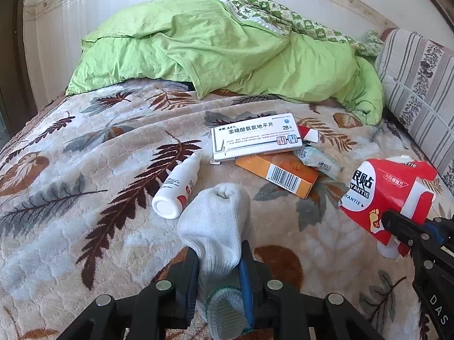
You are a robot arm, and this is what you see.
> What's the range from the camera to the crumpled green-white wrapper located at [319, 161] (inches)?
8
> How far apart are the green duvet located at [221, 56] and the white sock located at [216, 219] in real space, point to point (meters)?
0.48
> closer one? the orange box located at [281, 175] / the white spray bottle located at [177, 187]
white spray bottle
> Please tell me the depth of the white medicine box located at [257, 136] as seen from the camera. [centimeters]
23
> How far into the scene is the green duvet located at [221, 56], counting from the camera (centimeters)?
41
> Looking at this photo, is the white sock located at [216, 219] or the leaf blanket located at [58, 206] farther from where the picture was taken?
leaf blanket
